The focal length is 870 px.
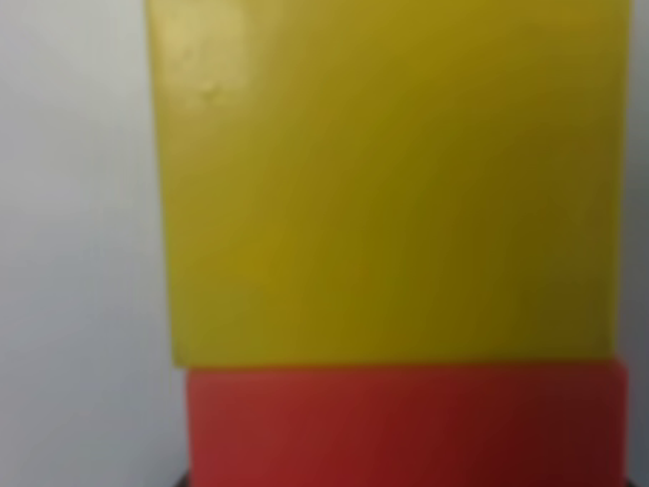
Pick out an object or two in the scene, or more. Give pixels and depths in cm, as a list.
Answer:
- yellow cube (389, 142): 8.1 cm
- red cube (405, 483): 8.6 cm

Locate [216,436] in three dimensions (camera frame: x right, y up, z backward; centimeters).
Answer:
(-1.1, -1.9, -8.5)

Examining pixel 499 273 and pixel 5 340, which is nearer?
pixel 499 273

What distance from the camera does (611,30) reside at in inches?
3.09

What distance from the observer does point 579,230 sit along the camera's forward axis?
82 millimetres

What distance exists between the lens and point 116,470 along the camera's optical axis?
0.11 metres

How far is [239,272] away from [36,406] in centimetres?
5.3

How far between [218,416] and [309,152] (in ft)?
0.09

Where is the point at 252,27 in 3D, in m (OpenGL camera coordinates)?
(-0.006, 0.019, -0.080)

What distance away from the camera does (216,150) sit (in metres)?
0.08

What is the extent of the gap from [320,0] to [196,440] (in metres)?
0.04

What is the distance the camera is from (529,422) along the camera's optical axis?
8.4 cm

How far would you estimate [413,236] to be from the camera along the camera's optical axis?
8.3cm

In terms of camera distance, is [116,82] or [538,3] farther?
[116,82]

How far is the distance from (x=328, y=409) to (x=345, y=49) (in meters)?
0.03

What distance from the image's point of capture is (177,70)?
0.08m

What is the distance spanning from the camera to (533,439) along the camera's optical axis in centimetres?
8.5
